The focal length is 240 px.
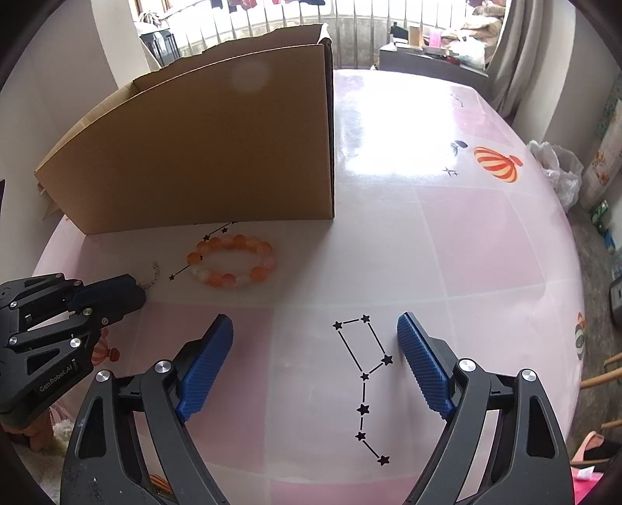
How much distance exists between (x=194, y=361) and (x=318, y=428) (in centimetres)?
7.1

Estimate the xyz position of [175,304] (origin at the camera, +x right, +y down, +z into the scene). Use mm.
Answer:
(-93, 35, 137)

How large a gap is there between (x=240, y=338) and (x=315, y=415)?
0.059 m

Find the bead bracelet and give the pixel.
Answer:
[232, 260]

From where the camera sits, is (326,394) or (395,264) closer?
(326,394)

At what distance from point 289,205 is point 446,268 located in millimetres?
112

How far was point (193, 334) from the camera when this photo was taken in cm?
12.6

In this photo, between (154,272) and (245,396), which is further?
(154,272)

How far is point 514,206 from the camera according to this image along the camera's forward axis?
0.164m

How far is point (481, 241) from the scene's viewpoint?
0.483 ft

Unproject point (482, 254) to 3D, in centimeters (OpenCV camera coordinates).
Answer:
(12.0, 0.1, 14.2)

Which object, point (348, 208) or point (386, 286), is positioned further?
point (348, 208)

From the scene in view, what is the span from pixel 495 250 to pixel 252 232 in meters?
0.181

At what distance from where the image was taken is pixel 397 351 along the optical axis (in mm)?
114

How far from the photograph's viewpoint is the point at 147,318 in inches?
5.21

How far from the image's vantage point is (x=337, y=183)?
0.182m

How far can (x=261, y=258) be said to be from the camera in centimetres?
15.1

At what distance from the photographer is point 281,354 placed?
0.392ft
